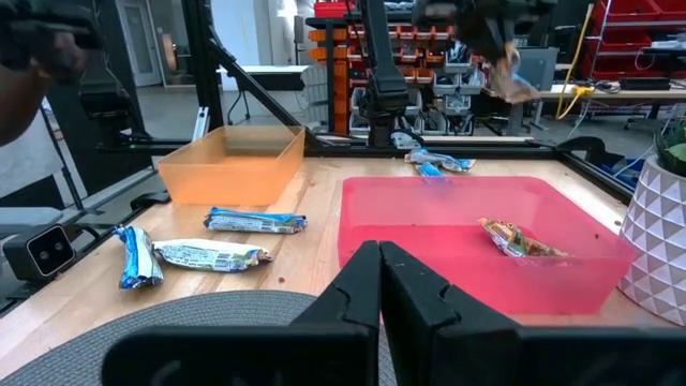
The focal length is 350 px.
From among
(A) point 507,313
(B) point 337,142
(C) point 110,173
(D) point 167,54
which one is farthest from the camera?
(D) point 167,54

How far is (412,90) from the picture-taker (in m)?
2.279

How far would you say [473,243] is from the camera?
42.6 centimetres

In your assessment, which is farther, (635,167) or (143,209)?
(635,167)

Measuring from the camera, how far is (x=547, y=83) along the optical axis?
206.7 cm

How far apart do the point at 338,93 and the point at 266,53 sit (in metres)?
2.617

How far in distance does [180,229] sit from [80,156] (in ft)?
8.887

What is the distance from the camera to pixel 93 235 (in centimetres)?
44.8

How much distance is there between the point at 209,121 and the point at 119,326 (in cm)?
51.5

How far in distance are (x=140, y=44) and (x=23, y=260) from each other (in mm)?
4960

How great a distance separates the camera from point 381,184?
44.8 centimetres

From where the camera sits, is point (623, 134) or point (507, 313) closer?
point (507, 313)

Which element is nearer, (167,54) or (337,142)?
(337,142)

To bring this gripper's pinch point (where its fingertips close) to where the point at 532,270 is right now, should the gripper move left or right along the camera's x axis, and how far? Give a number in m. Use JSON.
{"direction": "right", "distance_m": 0.144}

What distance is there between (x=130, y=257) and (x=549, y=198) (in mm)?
479

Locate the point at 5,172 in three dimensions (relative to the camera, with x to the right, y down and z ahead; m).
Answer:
(-1.900, -0.129, 1.921)

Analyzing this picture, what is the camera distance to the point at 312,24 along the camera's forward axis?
251.6 cm

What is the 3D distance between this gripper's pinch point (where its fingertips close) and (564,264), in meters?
0.242

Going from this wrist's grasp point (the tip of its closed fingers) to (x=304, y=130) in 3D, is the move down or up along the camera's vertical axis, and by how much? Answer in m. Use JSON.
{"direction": "up", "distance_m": 0.152}

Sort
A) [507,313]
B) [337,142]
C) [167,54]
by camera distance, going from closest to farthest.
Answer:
[507,313] < [337,142] < [167,54]

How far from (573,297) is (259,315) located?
0.277m

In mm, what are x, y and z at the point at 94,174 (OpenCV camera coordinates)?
(-1945, -163, 2663)

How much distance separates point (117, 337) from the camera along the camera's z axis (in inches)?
11.38

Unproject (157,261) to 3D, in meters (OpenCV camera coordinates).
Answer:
(-0.218, 0.076, 0.398)

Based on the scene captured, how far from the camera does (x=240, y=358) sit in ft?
0.116

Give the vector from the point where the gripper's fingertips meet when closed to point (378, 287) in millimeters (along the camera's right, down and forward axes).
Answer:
(-3, 1, -35)

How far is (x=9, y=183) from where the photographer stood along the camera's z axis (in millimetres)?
1936
